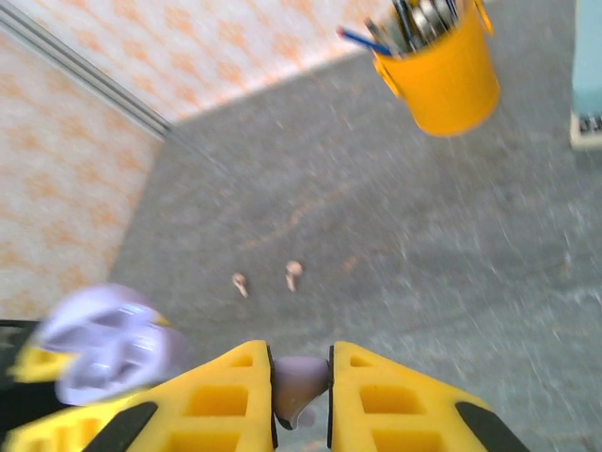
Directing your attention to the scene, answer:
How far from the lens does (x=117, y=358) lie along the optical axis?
0.458 ft

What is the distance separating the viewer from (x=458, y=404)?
62 millimetres

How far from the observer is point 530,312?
28.4cm

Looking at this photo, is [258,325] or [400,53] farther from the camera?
[258,325]

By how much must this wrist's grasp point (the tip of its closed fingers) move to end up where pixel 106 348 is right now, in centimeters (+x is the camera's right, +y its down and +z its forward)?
(-7.8, 1.4, 4.9)

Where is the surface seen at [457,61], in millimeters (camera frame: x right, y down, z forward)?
(135, -143, 323)

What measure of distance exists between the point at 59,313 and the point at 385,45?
34.3 cm

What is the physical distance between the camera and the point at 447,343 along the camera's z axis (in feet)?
1.016

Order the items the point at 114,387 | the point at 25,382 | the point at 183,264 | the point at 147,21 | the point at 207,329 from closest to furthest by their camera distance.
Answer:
the point at 114,387 → the point at 25,382 → the point at 207,329 → the point at 183,264 → the point at 147,21

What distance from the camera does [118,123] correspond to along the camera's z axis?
83.9cm

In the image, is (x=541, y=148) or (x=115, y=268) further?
(x=115, y=268)

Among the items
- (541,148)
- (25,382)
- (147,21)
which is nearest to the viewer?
(25,382)

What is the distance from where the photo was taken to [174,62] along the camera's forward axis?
0.719m

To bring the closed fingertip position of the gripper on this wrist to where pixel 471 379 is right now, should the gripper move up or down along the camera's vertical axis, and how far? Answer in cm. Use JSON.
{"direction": "down", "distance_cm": 8.8}

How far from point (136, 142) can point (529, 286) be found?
85.5cm

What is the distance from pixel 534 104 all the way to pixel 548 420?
0.280m

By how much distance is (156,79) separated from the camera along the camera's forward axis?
0.773 metres

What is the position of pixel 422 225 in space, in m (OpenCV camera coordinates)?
(0.119, 0.003, 0.371)

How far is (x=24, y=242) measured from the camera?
2.226ft

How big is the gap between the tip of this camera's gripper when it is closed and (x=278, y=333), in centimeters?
33.7

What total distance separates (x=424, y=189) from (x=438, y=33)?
0.148 m

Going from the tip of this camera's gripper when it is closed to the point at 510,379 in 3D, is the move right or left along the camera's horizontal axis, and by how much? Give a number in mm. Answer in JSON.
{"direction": "right", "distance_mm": 154}

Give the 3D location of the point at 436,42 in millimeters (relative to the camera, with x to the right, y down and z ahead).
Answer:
(115, -156, 317)

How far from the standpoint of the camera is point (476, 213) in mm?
344

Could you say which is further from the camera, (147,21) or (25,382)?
(147,21)

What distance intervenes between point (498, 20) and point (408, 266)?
317 millimetres

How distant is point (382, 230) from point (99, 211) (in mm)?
659
